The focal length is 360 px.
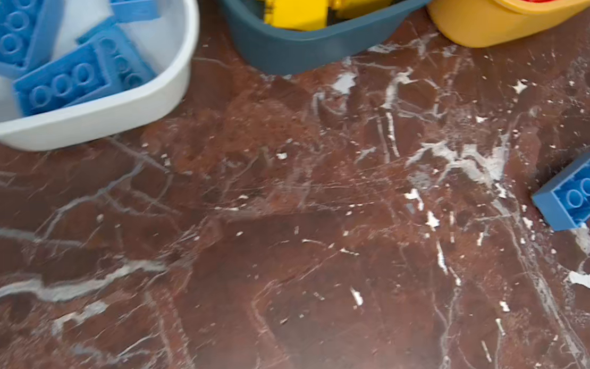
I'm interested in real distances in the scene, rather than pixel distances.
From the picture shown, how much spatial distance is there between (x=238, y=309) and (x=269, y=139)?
12.1cm

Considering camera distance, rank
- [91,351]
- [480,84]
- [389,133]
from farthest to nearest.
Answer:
[480,84]
[389,133]
[91,351]

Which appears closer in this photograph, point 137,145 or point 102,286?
point 102,286

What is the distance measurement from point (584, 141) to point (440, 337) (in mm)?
208

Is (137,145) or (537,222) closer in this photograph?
(137,145)

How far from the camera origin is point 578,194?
0.294 m

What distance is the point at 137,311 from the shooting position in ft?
0.757

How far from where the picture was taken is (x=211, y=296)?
0.796 ft

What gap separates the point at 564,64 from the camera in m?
0.348

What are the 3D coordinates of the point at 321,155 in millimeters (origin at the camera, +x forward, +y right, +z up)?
(282, 19, 20)

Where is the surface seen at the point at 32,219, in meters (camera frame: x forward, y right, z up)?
(0.230, -0.181, -0.023)

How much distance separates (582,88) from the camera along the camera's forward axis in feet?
1.134

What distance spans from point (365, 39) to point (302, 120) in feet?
0.228

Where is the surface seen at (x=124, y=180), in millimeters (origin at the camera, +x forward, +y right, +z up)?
(249, -123, 2)

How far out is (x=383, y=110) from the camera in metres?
0.301

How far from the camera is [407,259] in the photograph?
0.277 meters

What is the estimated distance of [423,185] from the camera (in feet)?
0.965

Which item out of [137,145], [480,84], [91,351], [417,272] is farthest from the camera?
[480,84]

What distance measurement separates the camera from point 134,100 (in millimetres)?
198

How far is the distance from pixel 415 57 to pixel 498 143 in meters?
0.096

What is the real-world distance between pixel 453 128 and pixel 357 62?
94 millimetres

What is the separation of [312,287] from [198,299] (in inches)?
3.22

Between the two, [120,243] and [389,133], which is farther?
[389,133]
